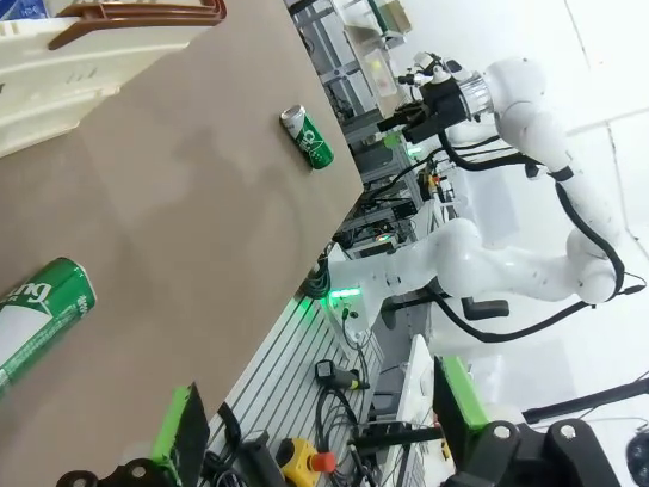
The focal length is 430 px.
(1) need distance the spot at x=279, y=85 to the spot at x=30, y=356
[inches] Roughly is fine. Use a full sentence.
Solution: The 3D distance between the spot at x=279, y=85 and the spot at x=30, y=356 comes to 29 inches.
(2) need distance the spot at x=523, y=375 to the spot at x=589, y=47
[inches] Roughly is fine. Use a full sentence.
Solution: The 3D distance between the spot at x=523, y=375 and the spot at x=589, y=47 comes to 138 inches.
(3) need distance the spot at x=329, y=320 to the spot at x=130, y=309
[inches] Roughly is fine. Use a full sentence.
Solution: The 3D distance between the spot at x=329, y=320 and the spot at x=130, y=309 comes to 28 inches.
